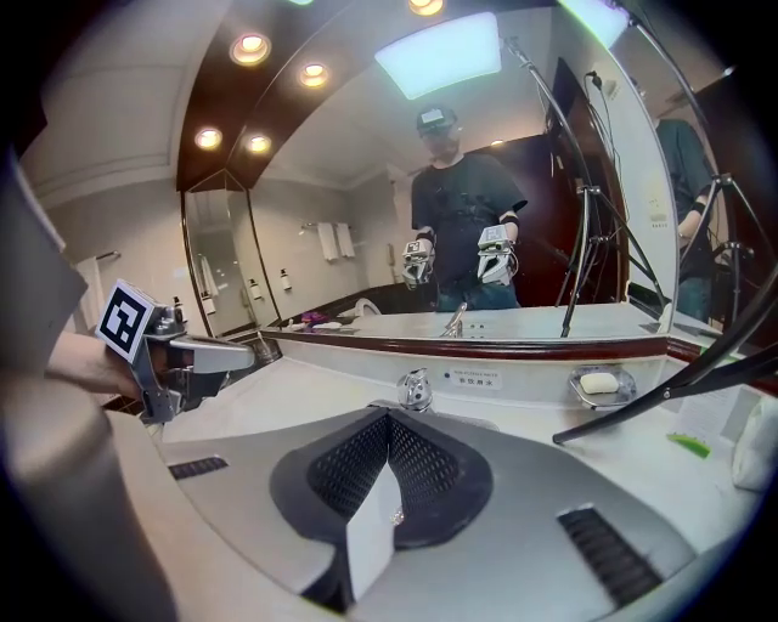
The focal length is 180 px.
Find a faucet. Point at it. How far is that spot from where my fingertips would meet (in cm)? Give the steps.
Where the fingertips would meet: at (379, 399), depth ≈ 10.7 cm
Faucet: at (415, 390), depth ≈ 26.6 cm
Forward = object depth - fingertip depth = 26.6 - 10.7 = 15.9 cm
Right of the fingertips ≈ 4.4 cm
Down from the fingertips ≈ 6.5 cm
Straight-line distance = sqrt(forward^2 + right^2 + down^2) = sqrt(15.9^2 + 4.4^2 + 6.5^2) = 17.7 cm
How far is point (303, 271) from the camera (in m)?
1.509
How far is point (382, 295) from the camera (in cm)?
213.4
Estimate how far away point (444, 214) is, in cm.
75.9
